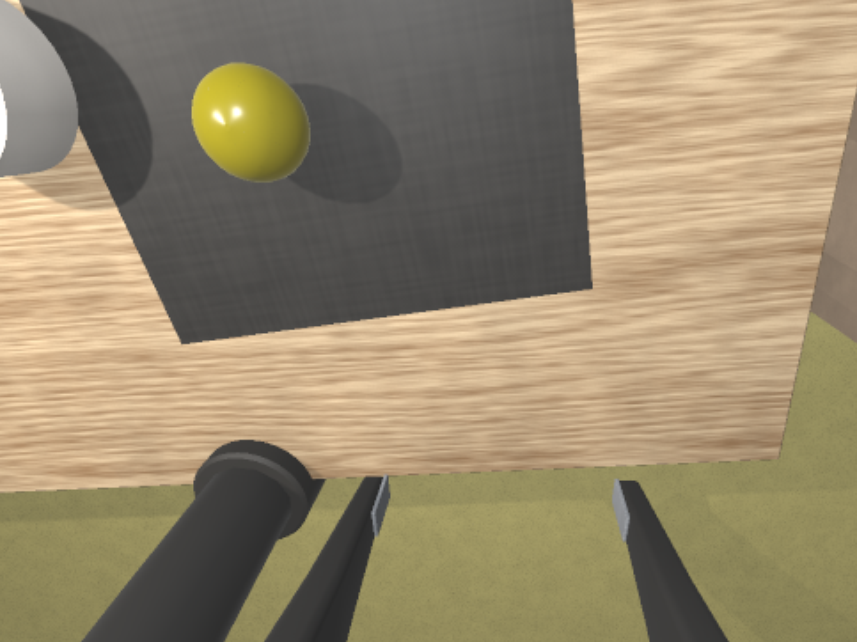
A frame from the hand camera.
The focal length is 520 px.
lateral move to align with the roll of tape at (11, 86) (meters; use signs: + is right) = -0.246
the ball at (251, 123) left or right of hand = left
vertical gripper jog to the roll of tape at (11, 86) in wrist frame (meters; count down as positive) = -0.121
fingertip distance (the spot at pixel (710, 29)) (meters) = 0.268
